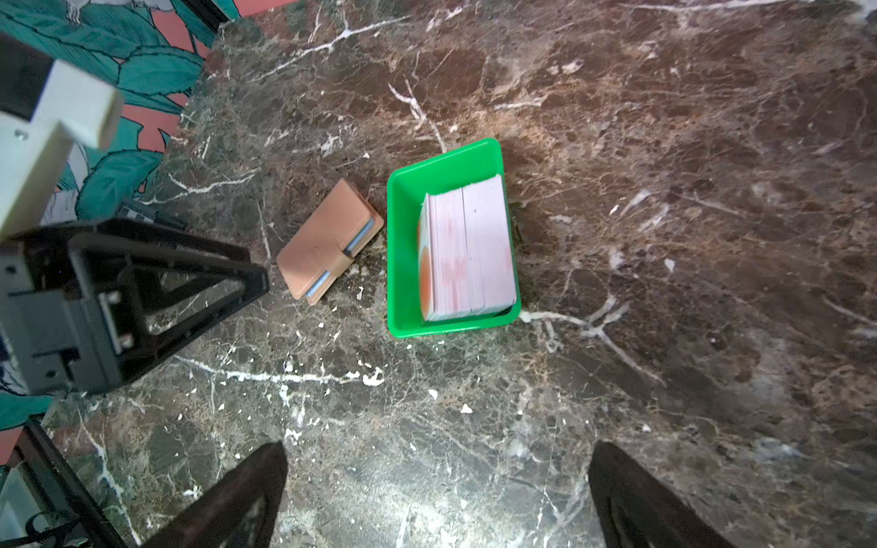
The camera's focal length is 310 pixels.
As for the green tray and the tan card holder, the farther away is the tan card holder.
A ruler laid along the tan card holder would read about 10.8 cm.
